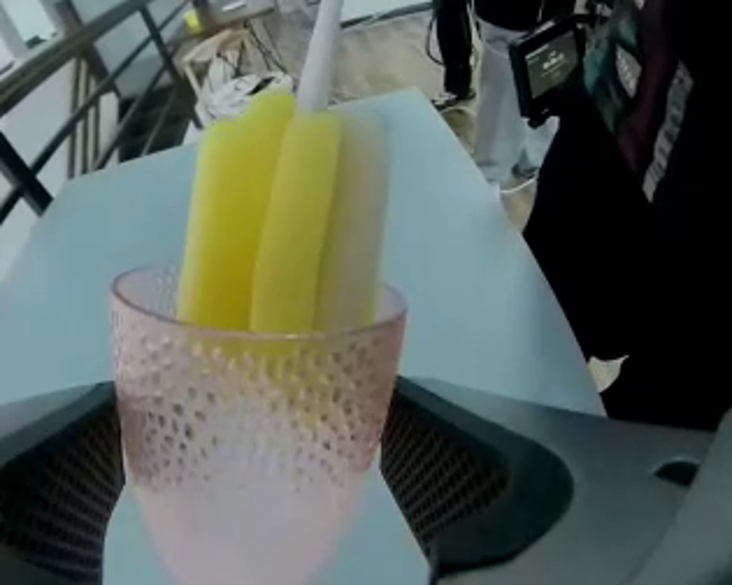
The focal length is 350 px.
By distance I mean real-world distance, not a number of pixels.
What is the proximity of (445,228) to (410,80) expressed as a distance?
2376 mm

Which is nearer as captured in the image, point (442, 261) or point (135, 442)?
point (135, 442)

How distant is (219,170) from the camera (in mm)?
68

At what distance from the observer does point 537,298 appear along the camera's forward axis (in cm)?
36.2

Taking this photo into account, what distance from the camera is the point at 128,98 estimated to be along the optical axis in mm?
2829

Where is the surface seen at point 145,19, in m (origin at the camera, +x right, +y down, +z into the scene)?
(-1.090, -1.431, 1.223)

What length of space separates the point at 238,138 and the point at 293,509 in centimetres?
8.7

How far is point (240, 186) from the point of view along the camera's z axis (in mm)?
69

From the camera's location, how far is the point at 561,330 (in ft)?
1.11

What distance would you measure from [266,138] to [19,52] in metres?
5.04

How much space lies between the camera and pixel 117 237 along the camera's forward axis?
467mm

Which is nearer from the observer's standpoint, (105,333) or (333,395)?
(333,395)

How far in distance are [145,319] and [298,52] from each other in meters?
3.50

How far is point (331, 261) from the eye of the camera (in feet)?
0.25

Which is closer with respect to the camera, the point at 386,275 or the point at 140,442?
the point at 140,442

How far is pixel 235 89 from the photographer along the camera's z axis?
1.40m

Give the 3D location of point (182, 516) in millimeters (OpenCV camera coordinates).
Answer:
(-40, 58, 75)
